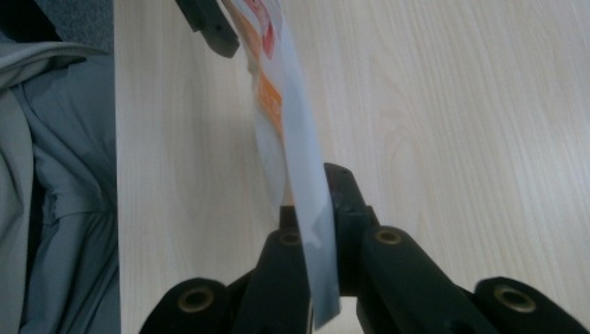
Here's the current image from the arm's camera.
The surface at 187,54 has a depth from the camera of 0.283 metres.
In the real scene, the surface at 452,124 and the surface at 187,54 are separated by 0.260 metres, point to point.
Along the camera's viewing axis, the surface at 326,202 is 0.080 metres out.
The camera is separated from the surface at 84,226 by 0.289 metres.
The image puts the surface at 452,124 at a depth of 0.288 metres.
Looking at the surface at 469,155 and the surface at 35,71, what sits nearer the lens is the surface at 469,155.
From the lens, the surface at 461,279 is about 0.261 metres away.
